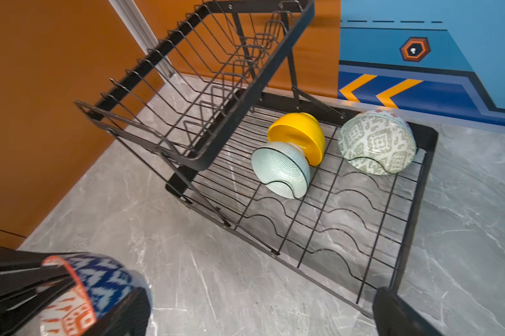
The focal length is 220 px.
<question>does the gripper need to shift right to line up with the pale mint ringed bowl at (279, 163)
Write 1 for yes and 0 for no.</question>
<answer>1</answer>
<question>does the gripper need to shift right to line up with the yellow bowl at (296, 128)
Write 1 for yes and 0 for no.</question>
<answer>1</answer>
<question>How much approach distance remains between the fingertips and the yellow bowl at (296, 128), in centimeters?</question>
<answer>About 29.1cm.</answer>
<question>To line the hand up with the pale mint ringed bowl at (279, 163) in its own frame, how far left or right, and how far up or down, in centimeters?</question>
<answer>3.4cm right; 9.0cm down.</answer>
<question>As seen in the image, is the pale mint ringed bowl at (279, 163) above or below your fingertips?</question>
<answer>Above.</answer>
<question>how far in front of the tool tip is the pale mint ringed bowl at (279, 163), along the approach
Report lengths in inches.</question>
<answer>About 12.9in.</answer>
